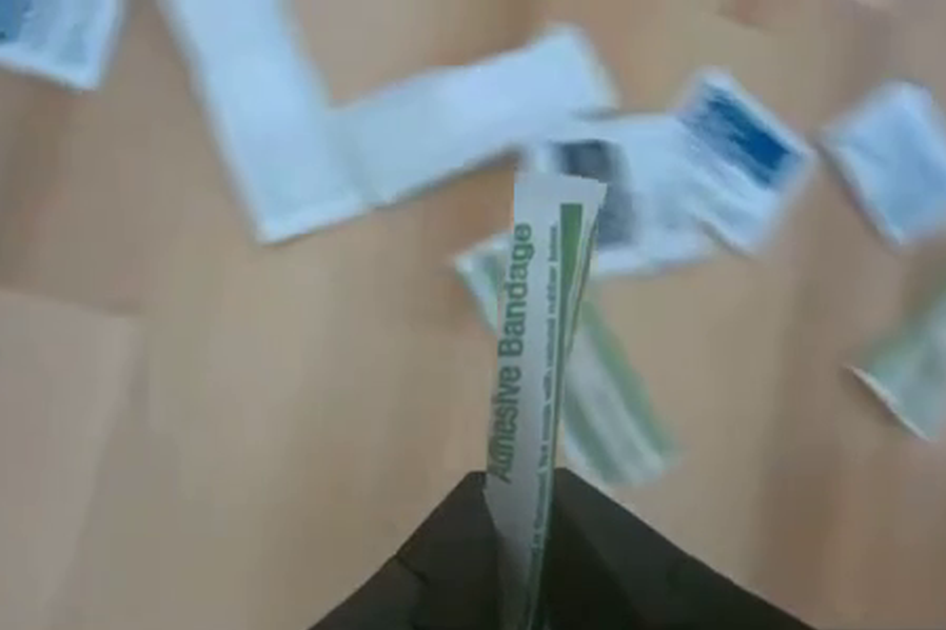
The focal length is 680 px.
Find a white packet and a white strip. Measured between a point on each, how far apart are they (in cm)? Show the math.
White packet: at (38, 36), depth: about 19.4 cm
White strip: at (255, 74), depth: about 20.5 cm
Difference in the image plane: about 5.9 cm
Depth difference = 20.5 - 19.4 = 1.1 cm
Straight-line distance = sqrt(difference in the image plane^2 + depth difference^2) = sqrt(5.9^2 + 1.1^2) = 6.0 cm
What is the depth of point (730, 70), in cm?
24.1
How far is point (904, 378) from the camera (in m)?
0.24
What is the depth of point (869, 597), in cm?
23.2
